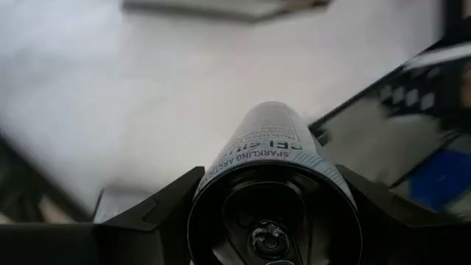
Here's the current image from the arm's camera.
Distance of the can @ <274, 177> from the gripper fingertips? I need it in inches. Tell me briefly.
Estimated at 1.6 inches.
